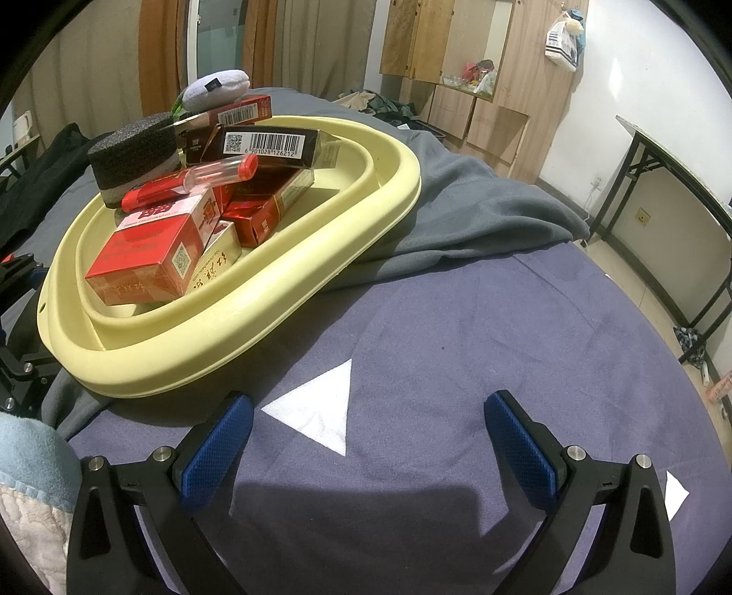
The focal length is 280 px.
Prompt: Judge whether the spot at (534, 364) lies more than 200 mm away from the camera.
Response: no

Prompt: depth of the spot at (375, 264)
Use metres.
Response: 0.15

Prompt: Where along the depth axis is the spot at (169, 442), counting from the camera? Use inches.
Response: 3

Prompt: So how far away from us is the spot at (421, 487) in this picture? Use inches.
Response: 3

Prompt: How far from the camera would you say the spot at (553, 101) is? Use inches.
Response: 44

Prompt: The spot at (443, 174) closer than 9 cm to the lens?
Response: no

